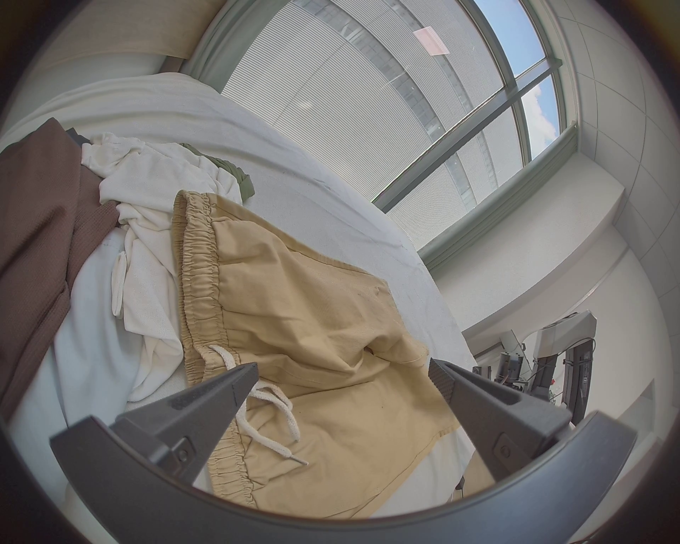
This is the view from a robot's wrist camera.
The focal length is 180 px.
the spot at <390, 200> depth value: 136 cm
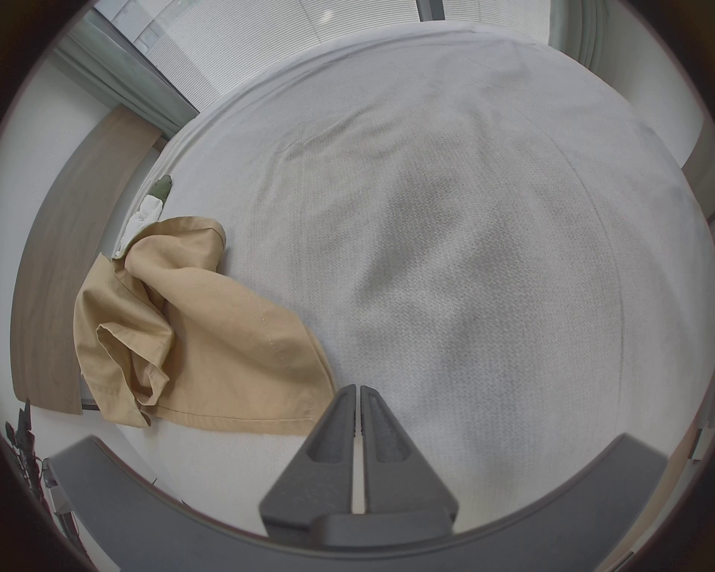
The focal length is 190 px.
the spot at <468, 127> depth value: 12 cm
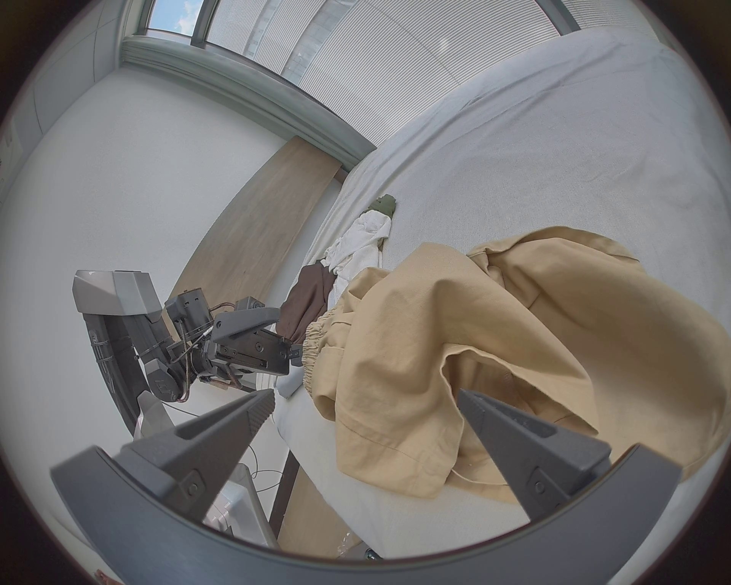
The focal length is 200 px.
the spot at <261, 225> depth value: 89 cm
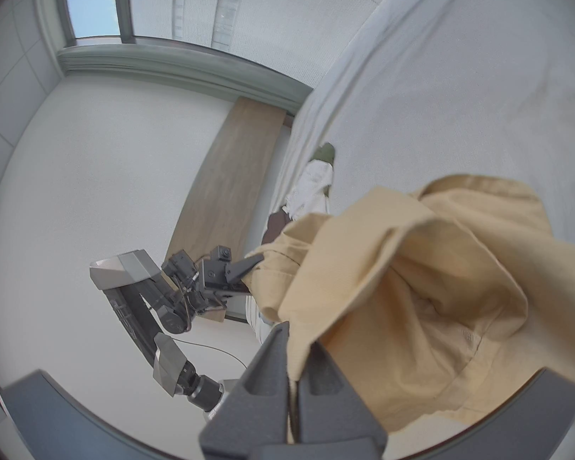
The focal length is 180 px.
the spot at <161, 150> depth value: 100 cm
